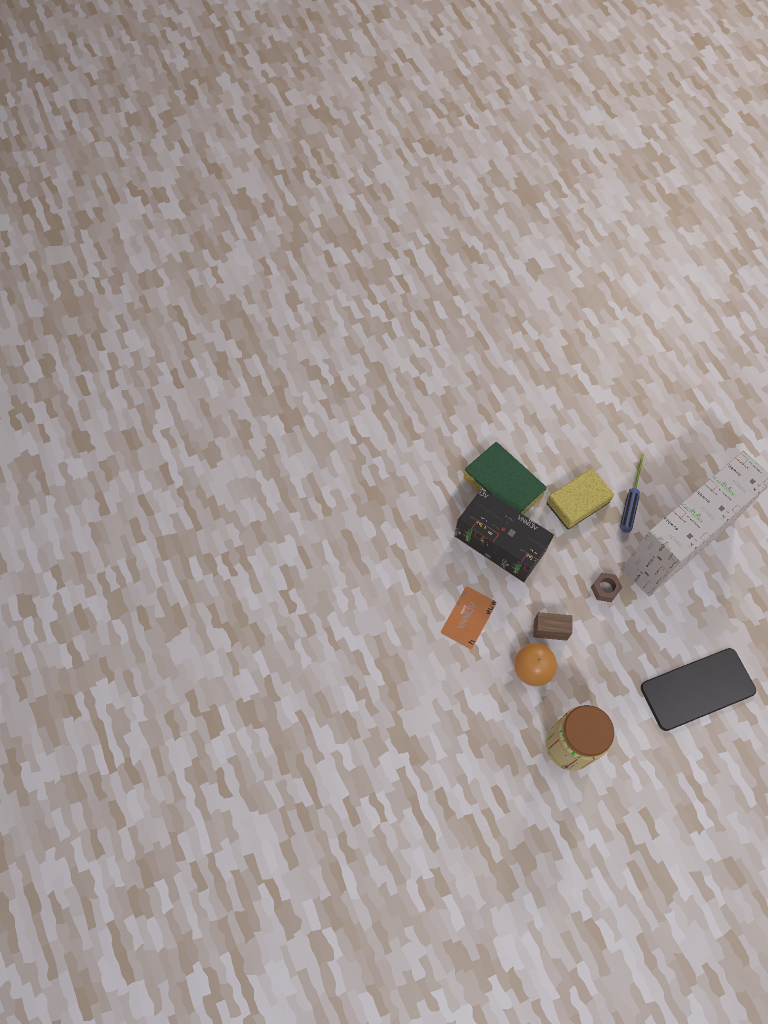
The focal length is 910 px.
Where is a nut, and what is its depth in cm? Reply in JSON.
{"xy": [611, 581], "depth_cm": 139.2}
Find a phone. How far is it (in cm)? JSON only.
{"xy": [698, 689], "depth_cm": 133.2}
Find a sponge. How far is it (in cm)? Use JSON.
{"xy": [580, 498], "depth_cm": 142.5}
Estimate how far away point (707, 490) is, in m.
1.293
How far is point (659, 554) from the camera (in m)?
1.286
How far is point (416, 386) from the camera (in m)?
1.541
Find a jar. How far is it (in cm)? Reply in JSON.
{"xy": [580, 737], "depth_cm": 118.3}
